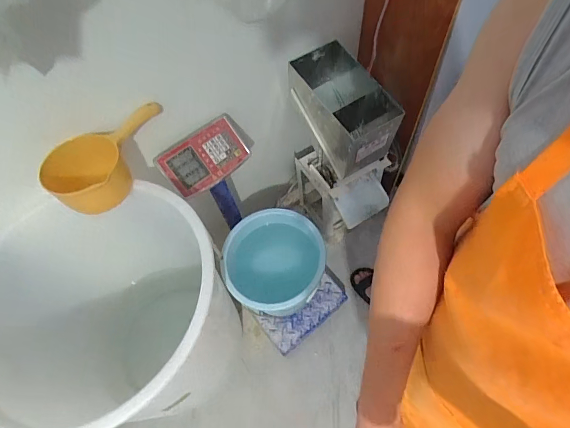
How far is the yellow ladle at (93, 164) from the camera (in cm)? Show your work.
Opposite edges: (39, 168), (162, 110)
Real size ≈ 32.8 cm
Size in the image = √((162 − 39)² + (168 − 110)²) = 136 px
Focal length ≈ 380 px
Depth = focal length × real size ÷ size in the image = 380 × 32.8 ÷ 136 = 91.6 cm
